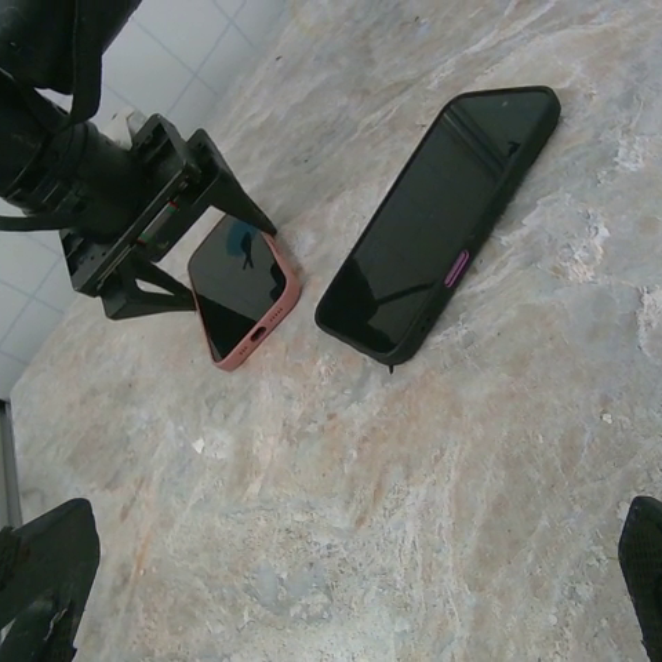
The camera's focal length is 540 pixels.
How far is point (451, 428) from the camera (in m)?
0.208
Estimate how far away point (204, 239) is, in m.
0.431
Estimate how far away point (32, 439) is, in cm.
51.1
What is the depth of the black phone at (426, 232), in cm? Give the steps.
Physical size ≈ 14.9 cm
Opposite edges: (354, 348), (517, 89)
Size in the image = √((517 - 354)² + (348 - 89)²) = 306 px
Distance from the camera = focal length × physical size / size in the image = 540 × 14.9 / 306 = 26.3 cm
